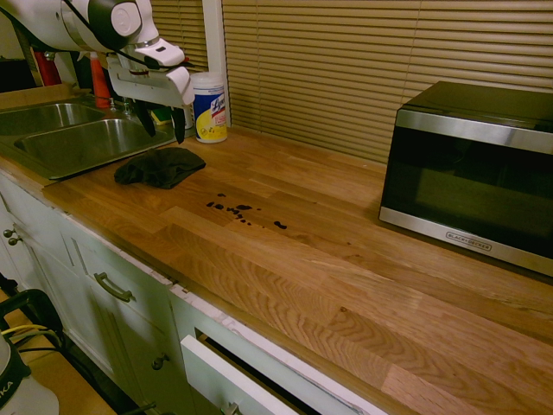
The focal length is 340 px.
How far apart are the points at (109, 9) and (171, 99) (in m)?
0.192
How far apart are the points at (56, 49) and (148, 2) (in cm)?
17.6
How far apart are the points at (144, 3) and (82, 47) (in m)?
0.134
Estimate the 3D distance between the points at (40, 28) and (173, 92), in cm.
22.0
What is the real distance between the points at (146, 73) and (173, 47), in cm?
7.3
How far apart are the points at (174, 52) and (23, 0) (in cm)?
22.6
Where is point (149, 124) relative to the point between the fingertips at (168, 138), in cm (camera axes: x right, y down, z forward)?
-4.1, -3.0, -0.9
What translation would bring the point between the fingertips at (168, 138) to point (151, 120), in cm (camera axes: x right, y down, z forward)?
-3.6, -4.0, -0.5
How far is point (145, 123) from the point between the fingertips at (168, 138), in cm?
5.9
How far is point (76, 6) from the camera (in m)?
0.501
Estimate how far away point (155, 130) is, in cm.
80.1
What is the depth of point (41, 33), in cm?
53.9
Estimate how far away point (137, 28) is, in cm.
57.0
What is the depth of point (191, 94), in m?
0.676
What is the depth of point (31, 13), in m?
0.521
